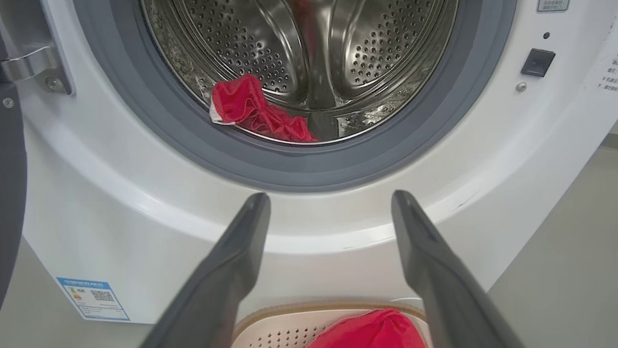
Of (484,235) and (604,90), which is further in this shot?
(484,235)

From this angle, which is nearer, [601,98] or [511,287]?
[601,98]

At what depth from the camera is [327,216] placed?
36.7 centimetres

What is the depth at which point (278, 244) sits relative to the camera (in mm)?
380

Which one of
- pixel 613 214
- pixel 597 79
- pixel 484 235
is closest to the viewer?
pixel 597 79

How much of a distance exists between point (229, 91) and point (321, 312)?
0.298 meters

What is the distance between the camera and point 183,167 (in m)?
0.323

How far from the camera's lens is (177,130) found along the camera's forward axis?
0.970ft

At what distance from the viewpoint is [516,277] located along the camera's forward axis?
2.073 feet

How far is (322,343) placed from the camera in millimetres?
409

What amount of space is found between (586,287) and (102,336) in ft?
2.970

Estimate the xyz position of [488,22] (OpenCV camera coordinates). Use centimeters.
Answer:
(14.0, -11.7, 22.5)

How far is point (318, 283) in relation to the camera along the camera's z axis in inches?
16.41

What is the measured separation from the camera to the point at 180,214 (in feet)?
1.168

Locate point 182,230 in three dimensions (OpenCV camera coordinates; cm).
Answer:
(-13.7, 6.1, 35.6)

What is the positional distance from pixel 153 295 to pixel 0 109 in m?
0.303

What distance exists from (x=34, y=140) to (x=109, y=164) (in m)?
0.062

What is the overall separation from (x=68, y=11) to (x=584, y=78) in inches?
16.20

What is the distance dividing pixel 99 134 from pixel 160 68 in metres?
0.083

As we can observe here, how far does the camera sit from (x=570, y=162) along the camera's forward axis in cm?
28.9

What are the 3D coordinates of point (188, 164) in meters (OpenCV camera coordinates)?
(-0.119, -0.010, 0.322)

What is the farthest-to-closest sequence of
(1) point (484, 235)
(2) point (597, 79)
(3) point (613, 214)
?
(3) point (613, 214) → (1) point (484, 235) → (2) point (597, 79)
